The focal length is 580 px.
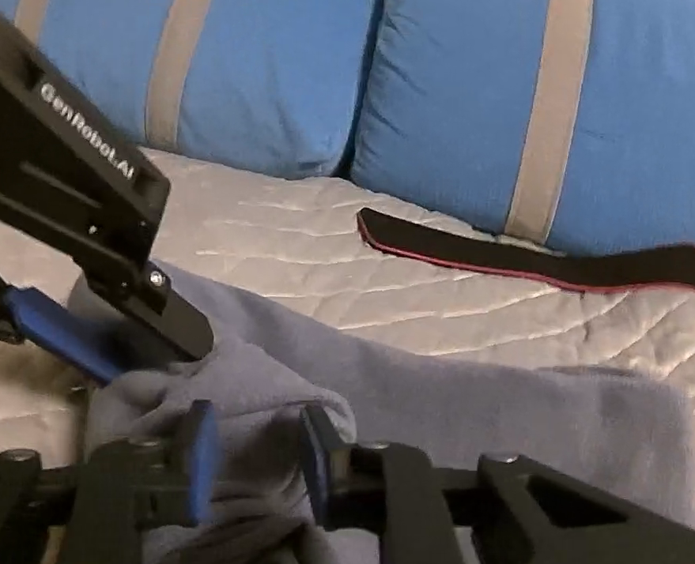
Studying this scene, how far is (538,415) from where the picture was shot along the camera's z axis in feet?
0.665

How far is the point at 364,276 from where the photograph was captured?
1.434 ft

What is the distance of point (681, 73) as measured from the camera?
0.472 meters

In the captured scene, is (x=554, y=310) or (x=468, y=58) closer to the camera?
(x=554, y=310)

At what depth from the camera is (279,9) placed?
0.550 metres

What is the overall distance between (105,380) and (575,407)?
0.553ft

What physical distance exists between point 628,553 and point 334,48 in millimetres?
568

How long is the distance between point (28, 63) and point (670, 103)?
543mm

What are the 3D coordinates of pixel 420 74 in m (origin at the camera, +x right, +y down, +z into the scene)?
(0.073, -0.195, 0.532)

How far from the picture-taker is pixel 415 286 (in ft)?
1.442

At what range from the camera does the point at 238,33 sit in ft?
1.811

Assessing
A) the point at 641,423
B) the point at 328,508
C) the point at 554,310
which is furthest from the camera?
the point at 554,310

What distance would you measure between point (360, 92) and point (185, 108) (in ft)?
0.596

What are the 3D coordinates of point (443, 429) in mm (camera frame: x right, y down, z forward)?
(35, 52, 205)

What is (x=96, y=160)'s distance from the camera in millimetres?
125

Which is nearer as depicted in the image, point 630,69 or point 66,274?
point 66,274

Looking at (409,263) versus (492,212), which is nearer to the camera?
(409,263)

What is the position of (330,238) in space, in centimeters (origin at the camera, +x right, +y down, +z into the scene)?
(-1.3, -3.6, 47.9)

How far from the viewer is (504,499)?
0.076m

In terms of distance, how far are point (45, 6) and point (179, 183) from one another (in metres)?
0.296

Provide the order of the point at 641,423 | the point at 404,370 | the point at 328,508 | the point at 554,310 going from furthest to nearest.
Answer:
the point at 554,310 > the point at 404,370 > the point at 641,423 > the point at 328,508

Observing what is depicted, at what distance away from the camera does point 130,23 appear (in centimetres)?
55.7

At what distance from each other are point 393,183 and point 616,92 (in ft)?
0.779
